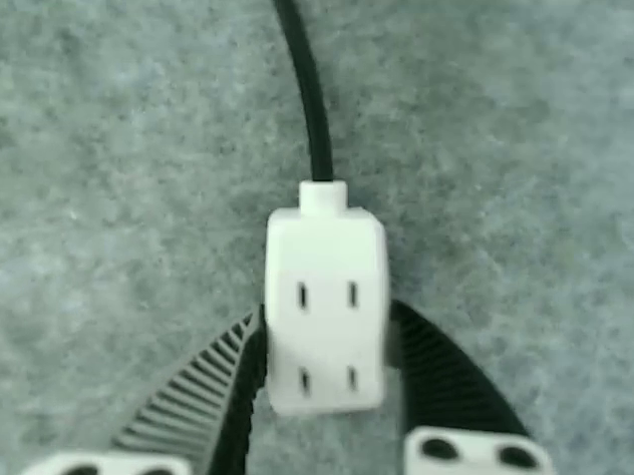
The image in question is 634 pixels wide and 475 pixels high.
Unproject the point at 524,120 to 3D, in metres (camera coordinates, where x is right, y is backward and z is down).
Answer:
(0.056, -0.124, -0.032)

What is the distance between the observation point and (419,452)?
2.80 inches

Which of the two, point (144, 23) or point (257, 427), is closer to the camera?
point (144, 23)

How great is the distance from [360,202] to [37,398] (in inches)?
4.09

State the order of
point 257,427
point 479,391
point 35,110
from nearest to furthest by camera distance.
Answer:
point 479,391
point 35,110
point 257,427

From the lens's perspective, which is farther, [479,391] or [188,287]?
[188,287]

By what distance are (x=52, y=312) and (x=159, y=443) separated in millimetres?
64

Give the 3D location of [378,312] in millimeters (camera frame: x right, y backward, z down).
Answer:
(15, -108, 18)

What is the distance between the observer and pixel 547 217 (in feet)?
0.428

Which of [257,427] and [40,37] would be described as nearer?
[40,37]

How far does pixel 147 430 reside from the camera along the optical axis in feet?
0.257

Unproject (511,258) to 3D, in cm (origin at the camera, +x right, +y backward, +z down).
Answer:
(5.6, -13.2, 0.6)

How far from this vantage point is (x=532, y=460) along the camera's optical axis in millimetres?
71

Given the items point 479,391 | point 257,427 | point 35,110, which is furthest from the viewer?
point 257,427

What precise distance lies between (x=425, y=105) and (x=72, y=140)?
0.089m

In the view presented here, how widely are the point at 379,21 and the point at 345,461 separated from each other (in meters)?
0.127

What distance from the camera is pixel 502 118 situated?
123mm

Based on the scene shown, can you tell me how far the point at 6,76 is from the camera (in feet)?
0.346

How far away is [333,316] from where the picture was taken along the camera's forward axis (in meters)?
0.108

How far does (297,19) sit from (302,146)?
3.0 centimetres

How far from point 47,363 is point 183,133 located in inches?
2.85

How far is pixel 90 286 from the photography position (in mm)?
119

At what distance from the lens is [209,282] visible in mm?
123
